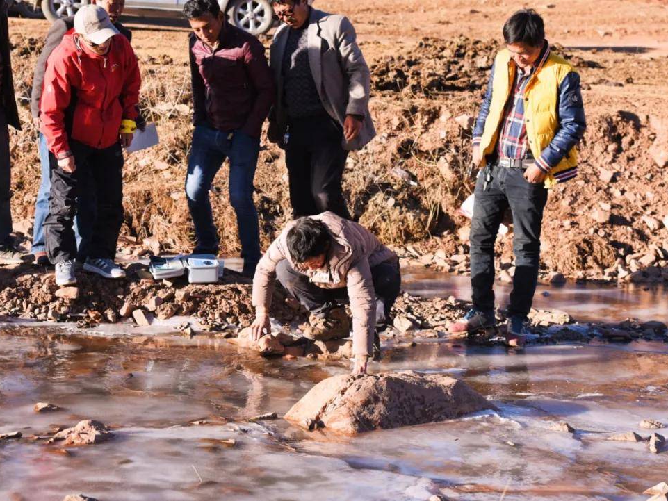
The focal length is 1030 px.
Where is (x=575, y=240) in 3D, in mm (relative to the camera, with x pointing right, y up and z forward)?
(1921, 83, 8178)

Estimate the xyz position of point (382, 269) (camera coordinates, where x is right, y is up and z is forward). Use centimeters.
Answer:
(26, -10, 548)

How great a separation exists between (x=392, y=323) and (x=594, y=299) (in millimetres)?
1825

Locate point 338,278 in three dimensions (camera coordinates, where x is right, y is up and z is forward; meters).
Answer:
(0.02, -0.13, 4.94)

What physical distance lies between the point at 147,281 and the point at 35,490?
262 cm

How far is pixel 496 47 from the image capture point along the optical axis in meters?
11.3

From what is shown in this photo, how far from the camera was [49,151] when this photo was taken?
19.2 ft

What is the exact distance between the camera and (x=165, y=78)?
32.2 feet

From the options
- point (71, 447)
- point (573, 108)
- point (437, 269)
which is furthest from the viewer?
point (437, 269)

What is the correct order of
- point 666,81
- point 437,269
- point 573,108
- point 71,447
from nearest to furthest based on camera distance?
point 71,447 < point 573,108 < point 437,269 < point 666,81

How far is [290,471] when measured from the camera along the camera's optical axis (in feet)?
13.3

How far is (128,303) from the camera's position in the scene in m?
6.17

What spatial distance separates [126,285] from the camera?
6.25m

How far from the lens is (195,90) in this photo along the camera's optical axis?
6141 millimetres

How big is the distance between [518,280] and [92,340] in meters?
2.46

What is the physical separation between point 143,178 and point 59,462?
16.7ft

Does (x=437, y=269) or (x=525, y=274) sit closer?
(x=525, y=274)

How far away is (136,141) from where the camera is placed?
6.27m

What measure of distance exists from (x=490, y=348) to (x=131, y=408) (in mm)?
2253

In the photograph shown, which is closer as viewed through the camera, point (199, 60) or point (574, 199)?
point (199, 60)

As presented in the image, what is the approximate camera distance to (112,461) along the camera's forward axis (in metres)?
4.06

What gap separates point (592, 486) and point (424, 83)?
6441 millimetres

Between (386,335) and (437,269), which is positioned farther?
(437,269)
